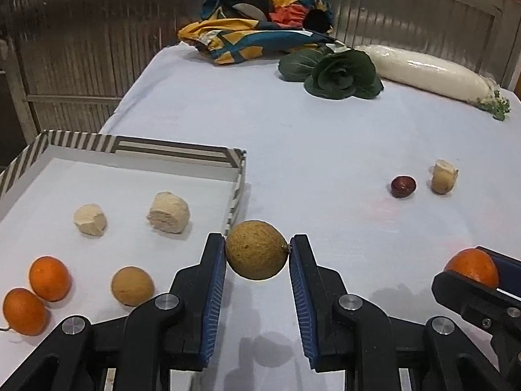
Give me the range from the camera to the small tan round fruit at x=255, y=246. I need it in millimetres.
About 112 millimetres
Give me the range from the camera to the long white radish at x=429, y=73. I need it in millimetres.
About 491 millimetres
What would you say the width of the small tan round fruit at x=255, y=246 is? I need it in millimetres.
About 24 millimetres
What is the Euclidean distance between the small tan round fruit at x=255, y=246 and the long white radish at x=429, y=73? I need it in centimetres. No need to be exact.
About 54 centimetres
